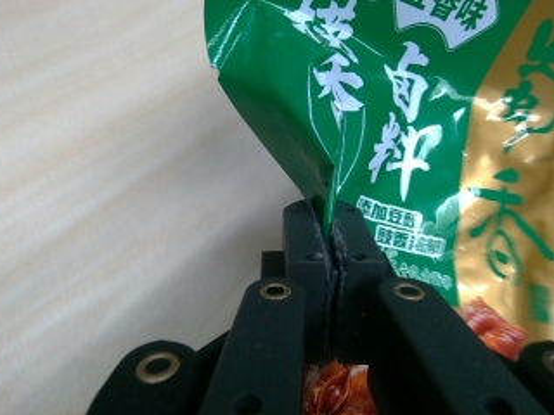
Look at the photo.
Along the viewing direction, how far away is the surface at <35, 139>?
~16.1 cm
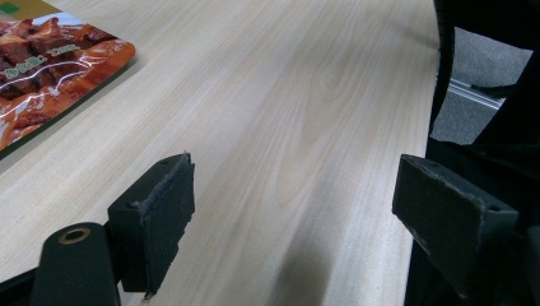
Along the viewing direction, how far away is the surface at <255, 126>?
~16.6 cm
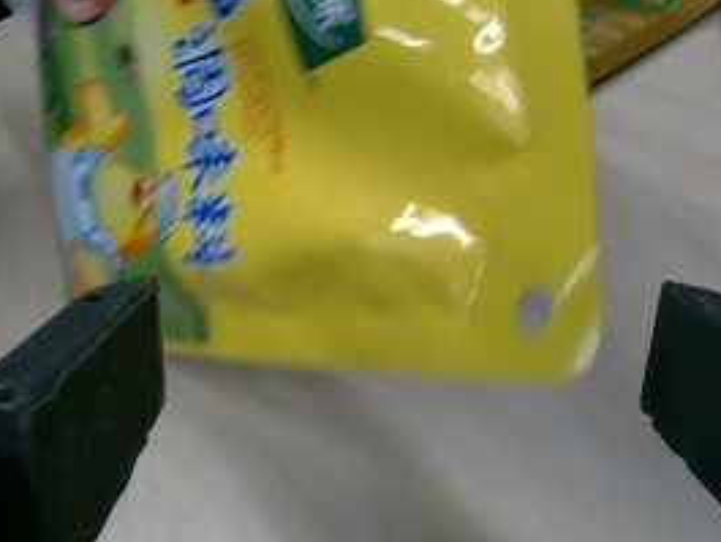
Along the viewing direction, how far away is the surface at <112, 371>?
~7.6 cm
